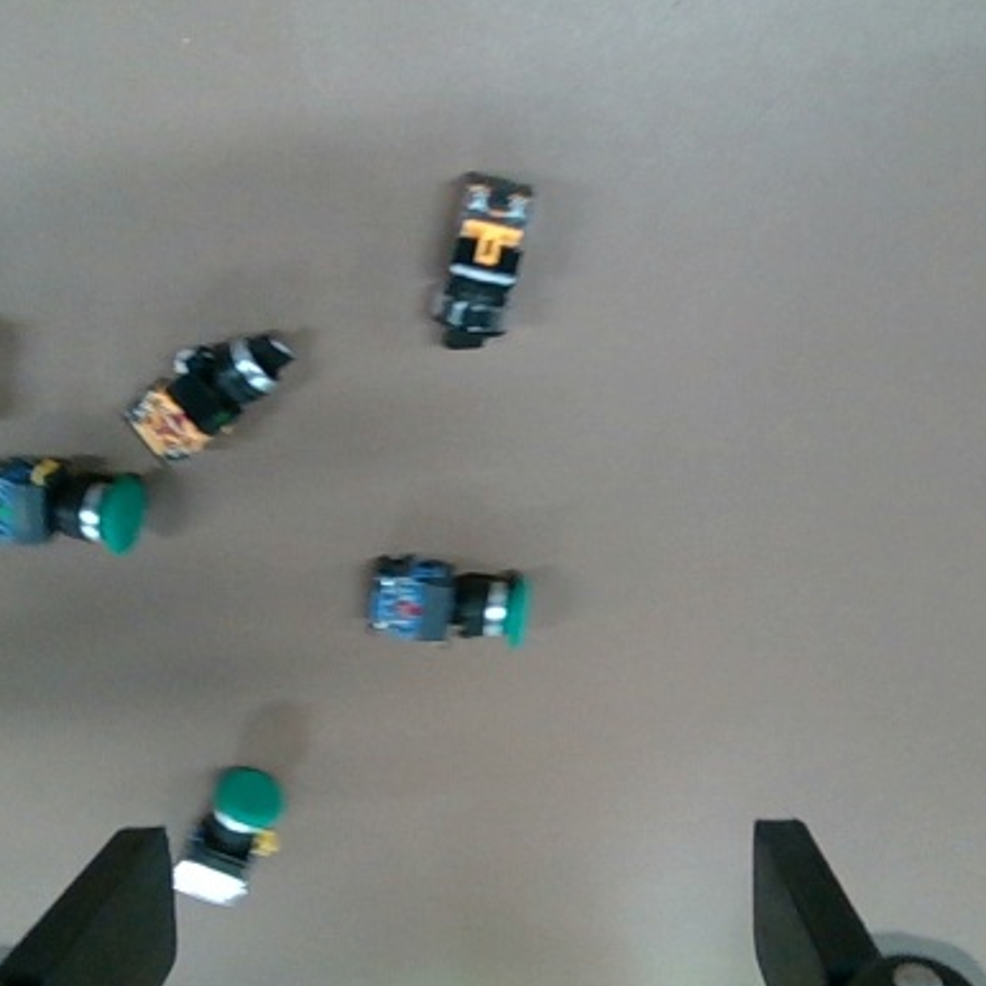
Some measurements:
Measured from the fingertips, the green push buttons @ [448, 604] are 33.2cm away.
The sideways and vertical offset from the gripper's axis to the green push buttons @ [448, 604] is 2.7cm to the left and 4.1cm down.
